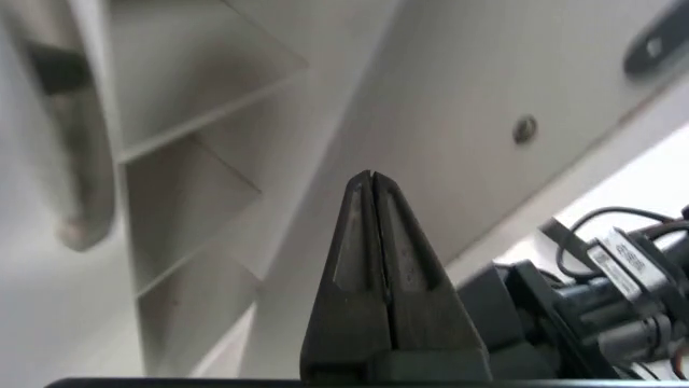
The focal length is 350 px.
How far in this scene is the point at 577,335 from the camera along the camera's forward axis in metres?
0.23

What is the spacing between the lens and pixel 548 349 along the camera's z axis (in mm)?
238

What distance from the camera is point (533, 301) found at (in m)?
0.26

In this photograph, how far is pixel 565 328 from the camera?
0.774 ft

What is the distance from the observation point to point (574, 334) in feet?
0.77

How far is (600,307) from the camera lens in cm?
23.9

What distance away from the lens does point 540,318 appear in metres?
0.25

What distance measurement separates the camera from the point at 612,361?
8.94 inches

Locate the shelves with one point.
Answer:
[205,102]
